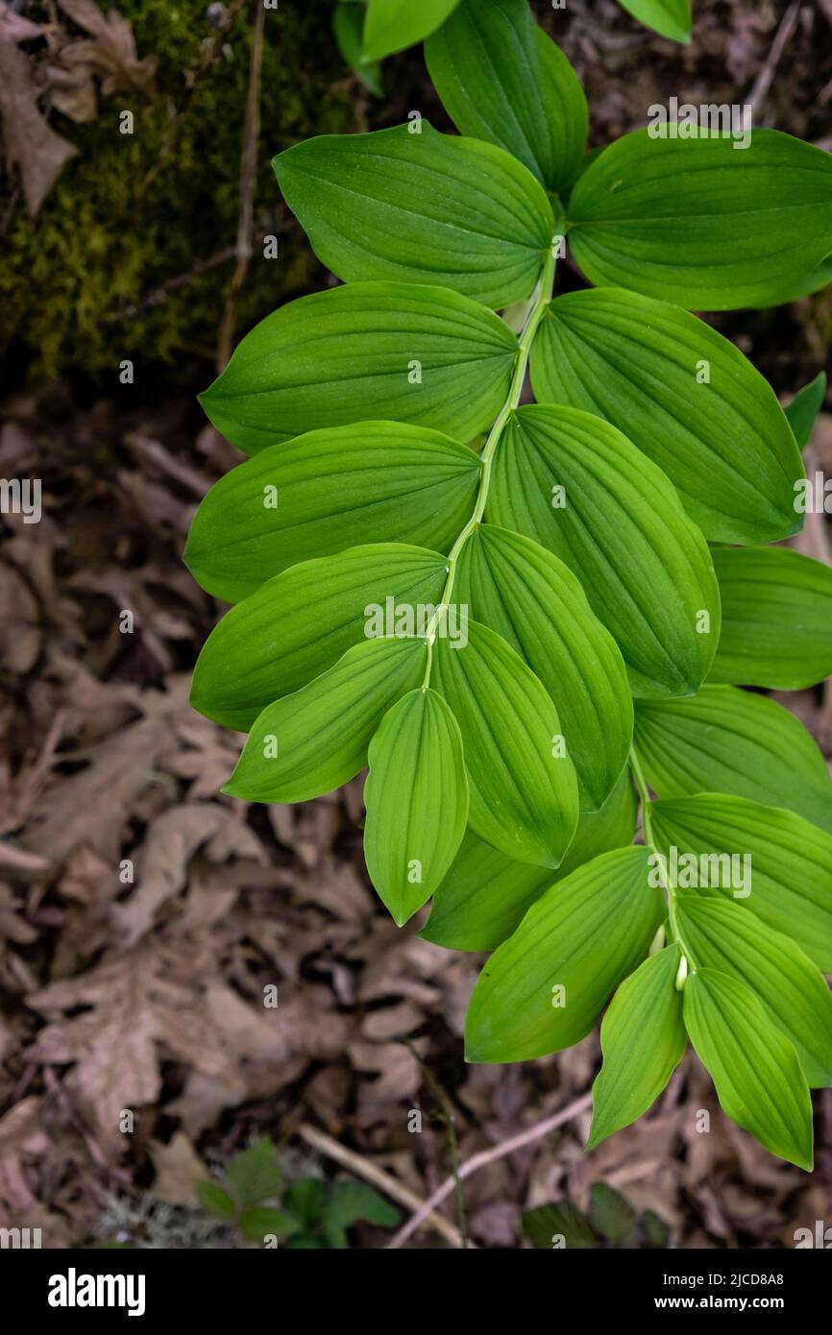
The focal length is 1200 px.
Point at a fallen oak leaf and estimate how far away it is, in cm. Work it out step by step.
Location: (123, 1034)
Endpoints: (27, 1051), (206, 1024)
Apparent size = √((206 − 27)² + (1051 − 1024)²) = 181 px
True size ≈ 8.2 cm
Distance = focal length × true size / apparent size = 1200 × 8.2 / 181 = 54.4 cm
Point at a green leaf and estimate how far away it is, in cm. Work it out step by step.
Location: (365, 366)
Endpoints: (199, 398), (514, 345)
Apparent size = √((514 − 199)² + (398 − 345)²) = 319 px
True size ≈ 9.8 cm
Distance = focal length × true size / apparent size = 1200 × 9.8 / 319 = 36.9 cm
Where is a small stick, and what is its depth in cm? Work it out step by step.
Location: (485, 1160)
Endpoints: (386, 1249), (589, 1094)
Apparent size = √((589 − 386)² + (1249 − 1094)²) = 255 px
True size ≈ 12.2 cm
Distance = focal length × true size / apparent size = 1200 × 12.2 / 255 = 57.4 cm
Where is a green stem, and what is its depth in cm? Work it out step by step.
Location: (495, 442)
Endpoints: (422, 687), (554, 238)
Apparent size = √((554 − 422)² + (687 − 238)²) = 468 px
True size ≈ 14.8 cm
Distance = focal length × true size / apparent size = 1200 × 14.8 / 468 = 37.9 cm
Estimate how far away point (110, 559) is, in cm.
59.4
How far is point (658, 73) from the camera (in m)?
0.511
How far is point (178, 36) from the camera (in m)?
0.481
